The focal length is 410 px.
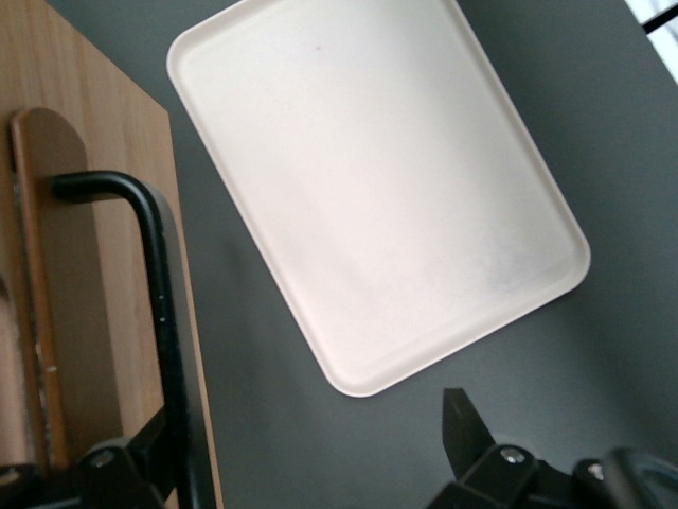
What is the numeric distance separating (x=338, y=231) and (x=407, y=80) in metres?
0.157

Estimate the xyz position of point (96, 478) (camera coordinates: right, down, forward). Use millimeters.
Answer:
(-54, 49, 88)

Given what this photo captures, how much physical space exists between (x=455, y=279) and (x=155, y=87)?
339 millimetres

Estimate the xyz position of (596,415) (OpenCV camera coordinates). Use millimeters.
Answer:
(237, 150, 379)

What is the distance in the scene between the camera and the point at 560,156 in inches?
15.03

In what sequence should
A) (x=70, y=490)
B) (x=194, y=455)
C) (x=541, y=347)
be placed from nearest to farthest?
1. (x=70, y=490)
2. (x=194, y=455)
3. (x=541, y=347)

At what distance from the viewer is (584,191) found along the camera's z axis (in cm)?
38.1

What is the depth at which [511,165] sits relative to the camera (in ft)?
1.252

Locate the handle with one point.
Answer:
[159, 319]

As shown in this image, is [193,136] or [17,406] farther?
[193,136]

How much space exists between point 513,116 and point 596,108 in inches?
3.20

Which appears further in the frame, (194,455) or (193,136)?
(193,136)

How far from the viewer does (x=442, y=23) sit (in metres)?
0.384

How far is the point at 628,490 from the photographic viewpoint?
0.083 metres

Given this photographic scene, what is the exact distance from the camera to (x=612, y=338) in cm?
37.9

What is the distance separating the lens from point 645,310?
37.9 centimetres

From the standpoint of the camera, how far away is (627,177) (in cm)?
38.0

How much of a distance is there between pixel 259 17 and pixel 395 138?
175 mm
